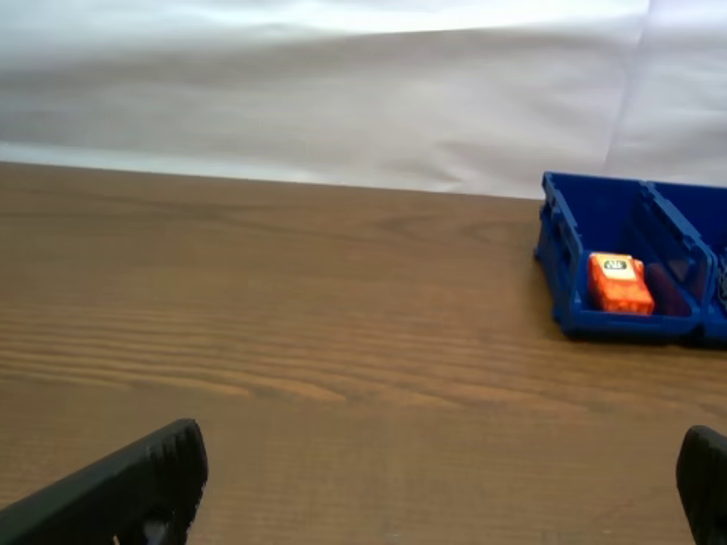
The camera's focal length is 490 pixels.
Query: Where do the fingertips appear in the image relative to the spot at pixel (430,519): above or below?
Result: In the image, the fingertips are above the spot at pixel (430,519).
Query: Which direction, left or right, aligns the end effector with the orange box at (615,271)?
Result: Right, that's it.
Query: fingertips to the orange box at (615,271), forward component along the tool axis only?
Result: 28.7 centimeters more.
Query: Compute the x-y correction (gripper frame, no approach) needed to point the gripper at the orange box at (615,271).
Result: Go 12.8 centimeters to the right and 9.8 centimeters down.
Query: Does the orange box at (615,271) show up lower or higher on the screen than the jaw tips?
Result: In the 2D image, the orange box at (615,271) appears higher than the jaw tips.
